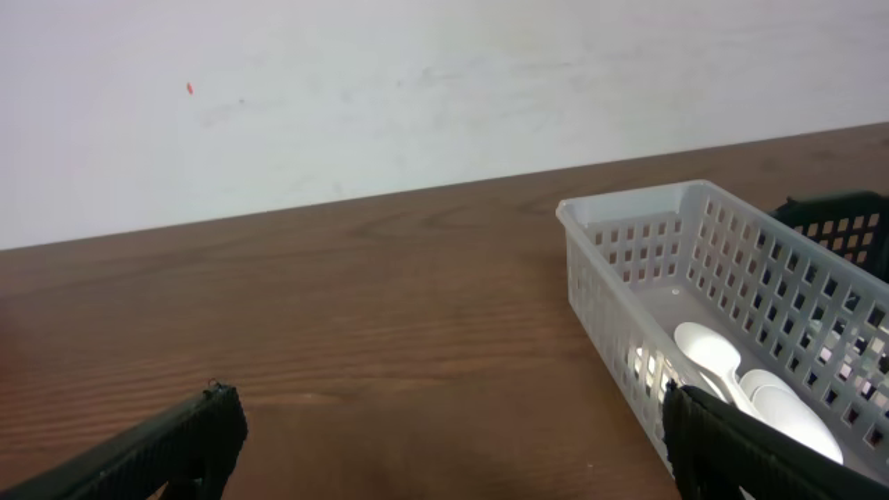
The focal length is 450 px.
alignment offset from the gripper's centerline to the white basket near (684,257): 195 mm to the right and 96 mm down
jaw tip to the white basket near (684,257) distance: 339 mm
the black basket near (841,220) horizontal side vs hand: Right
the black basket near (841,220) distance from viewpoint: 328 mm
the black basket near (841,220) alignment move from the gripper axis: 289 mm to the right and 52 mm down
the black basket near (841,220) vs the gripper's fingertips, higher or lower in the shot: Higher
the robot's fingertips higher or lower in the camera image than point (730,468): Higher
